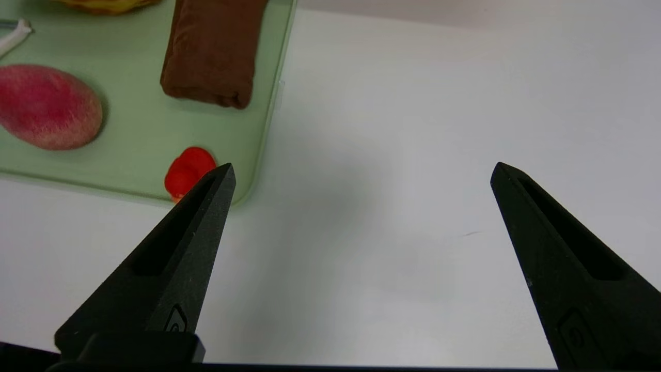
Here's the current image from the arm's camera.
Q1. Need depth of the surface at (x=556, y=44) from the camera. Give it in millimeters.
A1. Its depth is about 331 millimeters.

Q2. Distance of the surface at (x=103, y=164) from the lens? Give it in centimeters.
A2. Roughly 31.9 centimeters.

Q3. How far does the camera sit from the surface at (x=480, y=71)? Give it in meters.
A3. It's 0.328 meters away.

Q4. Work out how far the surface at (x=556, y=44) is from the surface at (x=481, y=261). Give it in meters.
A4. About 0.232 meters.

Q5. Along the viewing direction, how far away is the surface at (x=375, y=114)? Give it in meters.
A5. Around 0.321 meters.

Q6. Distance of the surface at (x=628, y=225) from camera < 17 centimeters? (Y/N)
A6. N.

